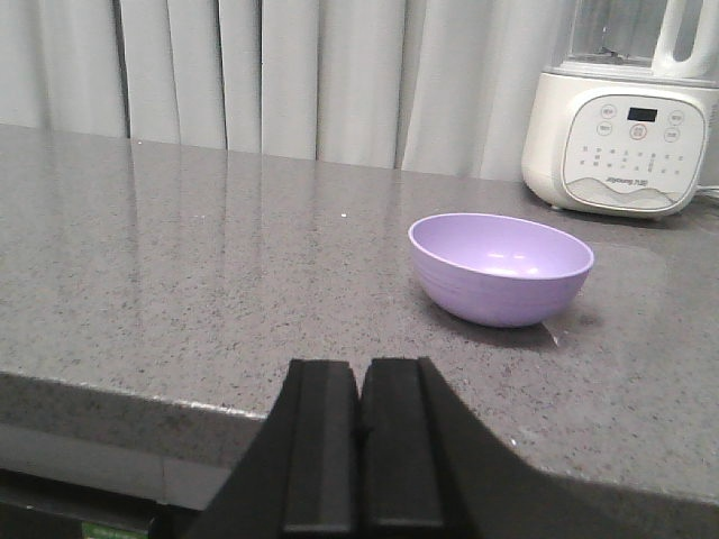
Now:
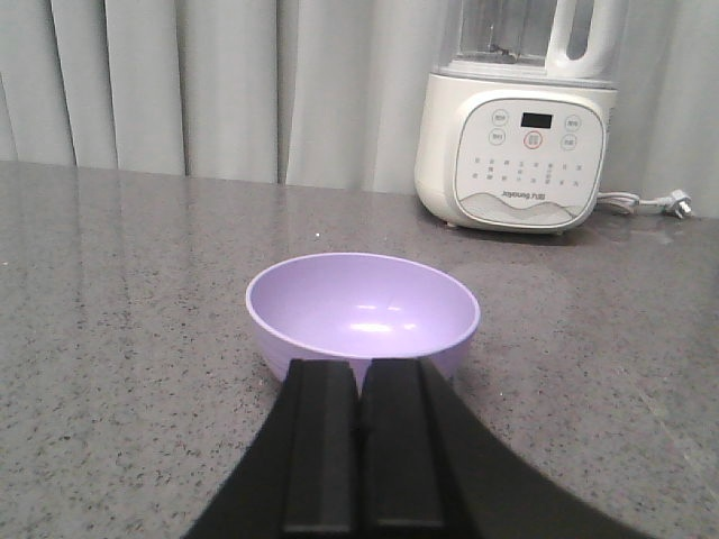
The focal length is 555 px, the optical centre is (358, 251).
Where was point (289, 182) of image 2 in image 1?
[405, 168]
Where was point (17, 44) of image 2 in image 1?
[188, 46]
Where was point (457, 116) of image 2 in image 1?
[568, 109]
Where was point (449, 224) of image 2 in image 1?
[554, 206]
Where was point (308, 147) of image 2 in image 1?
[424, 138]
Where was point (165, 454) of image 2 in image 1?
[358, 337]
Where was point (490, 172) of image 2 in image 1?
[596, 159]
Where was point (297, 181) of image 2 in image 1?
[412, 168]
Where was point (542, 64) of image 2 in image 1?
[648, 65]
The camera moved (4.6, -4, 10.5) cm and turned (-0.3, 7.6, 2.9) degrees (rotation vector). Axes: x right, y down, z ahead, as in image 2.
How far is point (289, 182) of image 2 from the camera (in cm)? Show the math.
Same point in image 1: (405, 168)
Lens distortion: small
With the camera's turn undone = (405, 168) rotated by (0.3, -7.6, -2.9) degrees = (327, 165)
Disparity in x = 327 − 289 = 38 px
Pixels from centre = 327 − 358 = -31 px
Depth = (focal length × move right − pixels from centre × move ahead) ÷ disparity = (555 × 4.6 − (-31) × 10.5) ÷ 38 = (2553 − (-325.5)) ÷ 38 = 2878.5 ÷ 38 = 75.8 cm
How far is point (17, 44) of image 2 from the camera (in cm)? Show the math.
Same point in image 1: (188, 46)
Lens distortion: small
With the camera's turn undone = (188, 46) rotated by (0.3, -7.6, -2.9) degrees = (92, 43)
Disparity in x = 92 − 17 = 75 px
Pixels from centre = 92 − 358 = -266 px
Depth = (focal length × move right − pixels from centre × move ahead) ÷ disparity = (555 × 4.6 − (-266) × 10.5) ÷ 75 = (2553 − (-2793)) ÷ 75 = 5346 ÷ 75 = 71.3 cm
